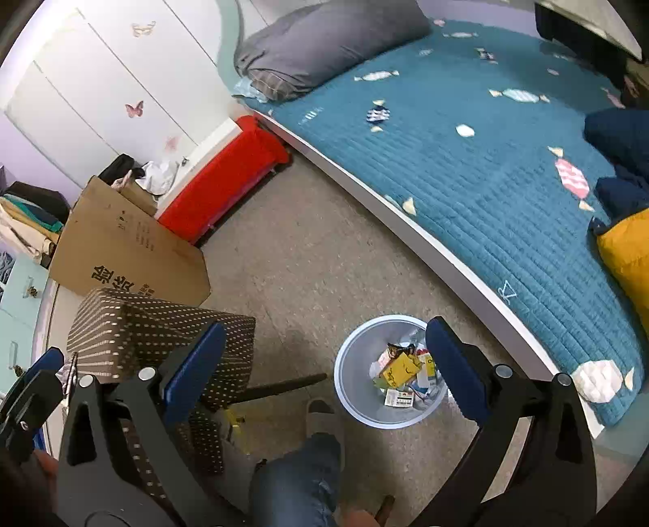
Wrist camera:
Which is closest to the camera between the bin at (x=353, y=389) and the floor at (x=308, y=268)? The bin.
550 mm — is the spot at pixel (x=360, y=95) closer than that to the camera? No.
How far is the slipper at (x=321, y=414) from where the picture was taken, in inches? ~25.5 in.
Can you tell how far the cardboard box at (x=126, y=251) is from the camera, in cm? ~83.6 cm.
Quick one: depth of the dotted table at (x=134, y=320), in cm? ~22.1 cm.
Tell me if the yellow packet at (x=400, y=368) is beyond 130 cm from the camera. No.
